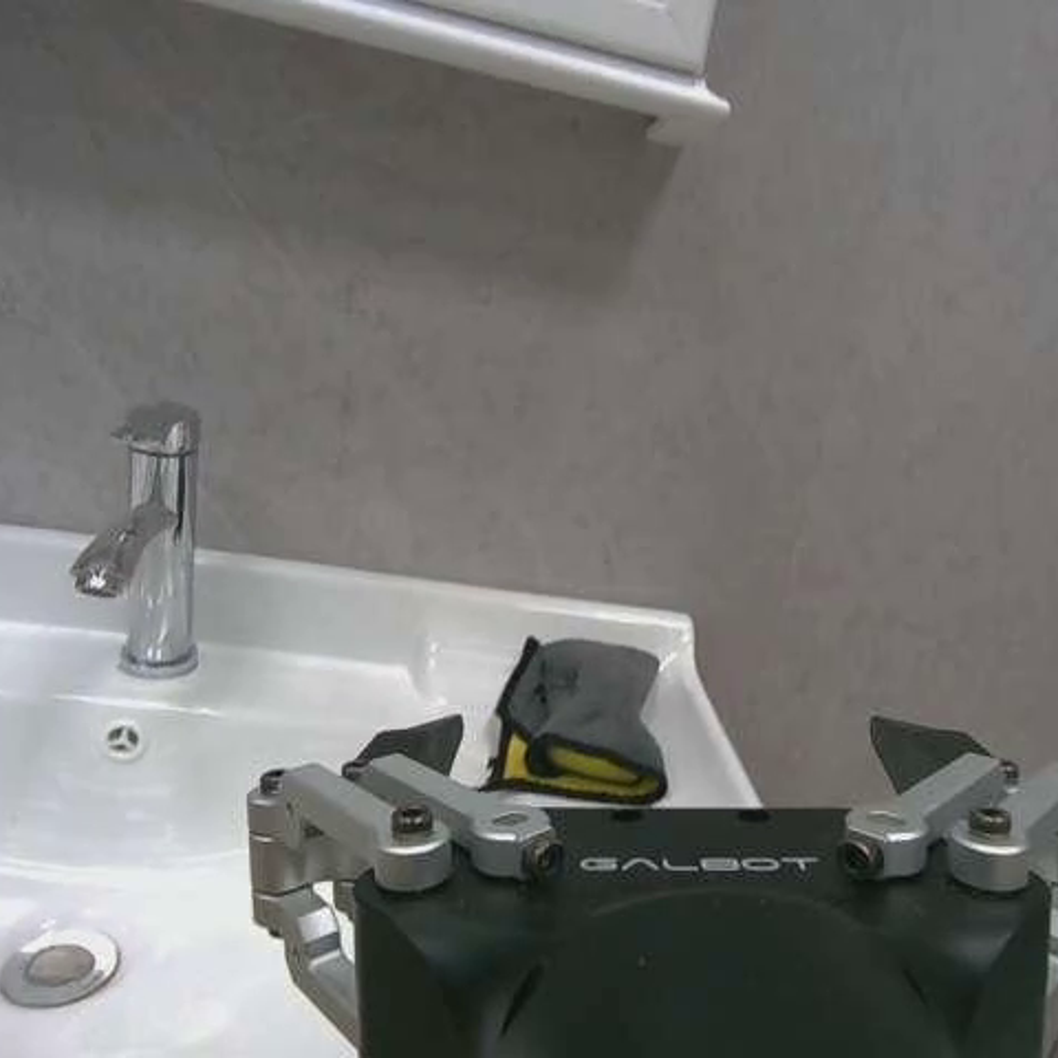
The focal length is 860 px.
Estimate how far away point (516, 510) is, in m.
0.680
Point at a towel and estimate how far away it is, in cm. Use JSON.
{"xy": [585, 717], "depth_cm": 57.0}
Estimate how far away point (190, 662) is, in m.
0.608
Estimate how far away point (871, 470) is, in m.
0.711
